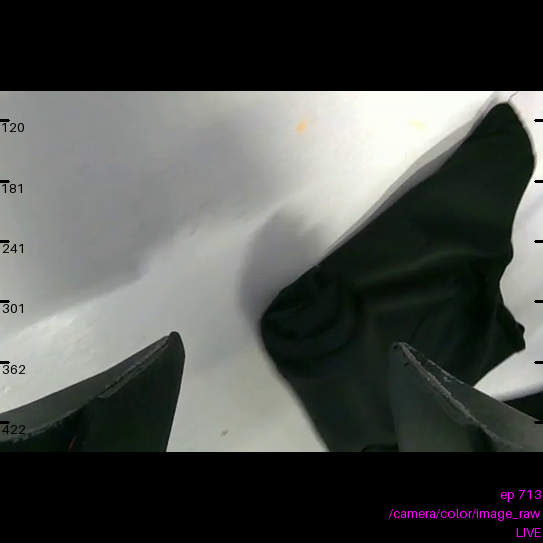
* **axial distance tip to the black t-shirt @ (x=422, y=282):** 0.094 m
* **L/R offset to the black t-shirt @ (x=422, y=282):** right 0.073 m
